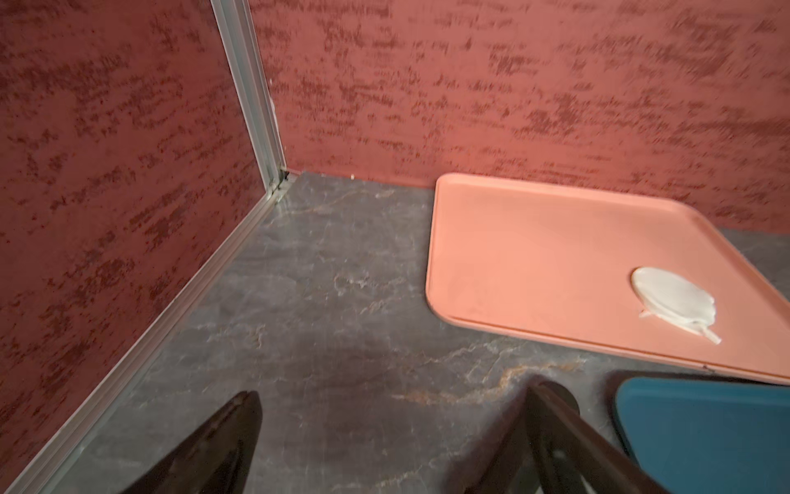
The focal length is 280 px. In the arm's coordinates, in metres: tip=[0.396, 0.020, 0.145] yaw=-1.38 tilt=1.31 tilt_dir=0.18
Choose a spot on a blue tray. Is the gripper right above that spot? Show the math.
Blue tray: pixel (703, 433)
Spot straight below the gripper: (383, 487)
Gap right in the image: about 0.246 m
Gap up in the image: about 0.030 m
Image right, in the arm's axes = (cos(yaw), sin(yaw)) = (cos(-1.38), sin(-1.38)) = (0.190, -0.982)
Image up, in the arm's axes = (-sin(yaw), cos(yaw)) = (0.982, 0.190)
Move = gap right * image right + gap up * image up = 0.246 * (0.190, -0.982) + 0.030 * (0.982, 0.190) = (0.076, -0.236) m
New position = tip + move = (0.396, 0.020) + (0.076, -0.236) = (0.472, -0.216) m
Distance to move = sqrt(0.076^2 + (-0.236)^2) = 0.248 m
Lined up (within 0.02 m)? 0.248 >= 0.02, so no
